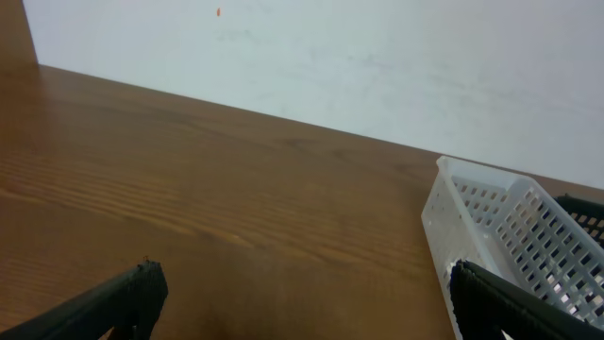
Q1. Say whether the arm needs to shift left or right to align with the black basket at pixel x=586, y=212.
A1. right

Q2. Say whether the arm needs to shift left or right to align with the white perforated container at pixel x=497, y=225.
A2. right

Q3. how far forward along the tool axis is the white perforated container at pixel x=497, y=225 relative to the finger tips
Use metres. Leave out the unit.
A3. 0.267

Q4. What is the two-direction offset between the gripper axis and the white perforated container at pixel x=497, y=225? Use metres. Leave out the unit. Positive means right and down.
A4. (0.262, 0.175)

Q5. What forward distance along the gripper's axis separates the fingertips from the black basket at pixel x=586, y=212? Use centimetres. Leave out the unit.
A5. 24.4

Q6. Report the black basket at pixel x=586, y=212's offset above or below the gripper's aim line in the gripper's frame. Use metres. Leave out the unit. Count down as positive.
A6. 0.139

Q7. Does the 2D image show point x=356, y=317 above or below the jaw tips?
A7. below

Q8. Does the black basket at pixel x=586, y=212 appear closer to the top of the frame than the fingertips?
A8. yes

